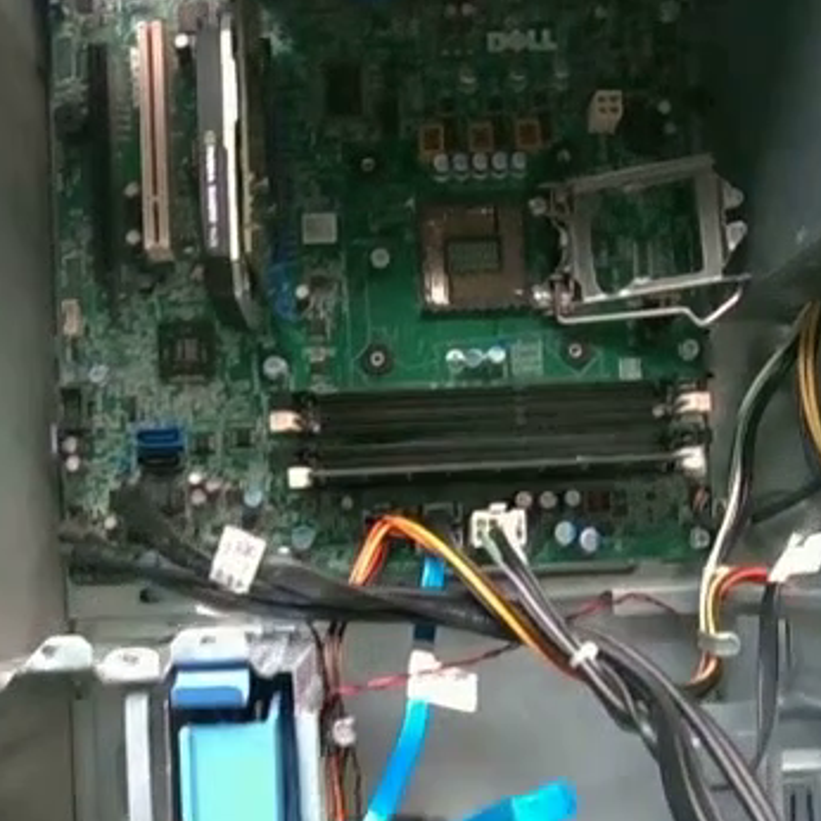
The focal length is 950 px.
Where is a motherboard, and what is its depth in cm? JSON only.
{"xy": [399, 231], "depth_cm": 35.7}
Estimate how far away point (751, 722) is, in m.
0.31
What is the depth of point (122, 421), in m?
0.35
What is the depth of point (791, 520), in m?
0.36
